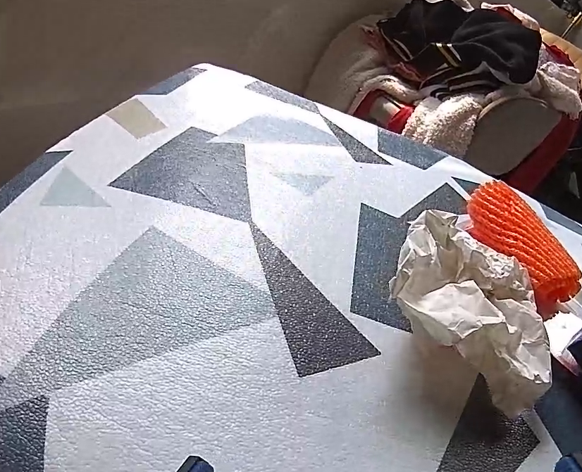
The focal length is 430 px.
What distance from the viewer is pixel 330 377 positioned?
0.700ft

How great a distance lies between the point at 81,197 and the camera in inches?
11.15

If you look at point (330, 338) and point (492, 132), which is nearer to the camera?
point (330, 338)

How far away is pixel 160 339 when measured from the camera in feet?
0.676

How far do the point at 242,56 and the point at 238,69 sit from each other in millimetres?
39

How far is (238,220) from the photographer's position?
0.308m

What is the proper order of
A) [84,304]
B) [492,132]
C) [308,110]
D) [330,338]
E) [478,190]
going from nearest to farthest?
[84,304] < [330,338] < [478,190] < [308,110] < [492,132]

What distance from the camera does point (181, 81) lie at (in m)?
0.507

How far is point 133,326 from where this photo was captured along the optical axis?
0.208 meters

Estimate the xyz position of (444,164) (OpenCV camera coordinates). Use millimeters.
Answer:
(201, -103, 557)

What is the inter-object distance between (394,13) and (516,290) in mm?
1142

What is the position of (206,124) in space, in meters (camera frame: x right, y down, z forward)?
(-0.088, -0.115, 0.428)

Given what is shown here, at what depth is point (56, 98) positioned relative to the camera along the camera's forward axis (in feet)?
3.303

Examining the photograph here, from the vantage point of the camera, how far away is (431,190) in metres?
0.461

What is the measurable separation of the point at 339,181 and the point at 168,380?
0.268 metres

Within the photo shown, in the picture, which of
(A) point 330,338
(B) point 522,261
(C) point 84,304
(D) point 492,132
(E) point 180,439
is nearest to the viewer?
(E) point 180,439

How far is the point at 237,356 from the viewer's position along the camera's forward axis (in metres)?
0.209

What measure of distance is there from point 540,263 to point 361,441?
0.690 feet

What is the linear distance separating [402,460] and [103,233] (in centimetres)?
21.9

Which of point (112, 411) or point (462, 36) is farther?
point (462, 36)

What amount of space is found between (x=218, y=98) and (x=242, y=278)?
0.307 m

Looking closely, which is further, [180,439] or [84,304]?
[84,304]

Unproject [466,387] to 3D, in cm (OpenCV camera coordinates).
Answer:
(10.3, 8.8, 23.0)
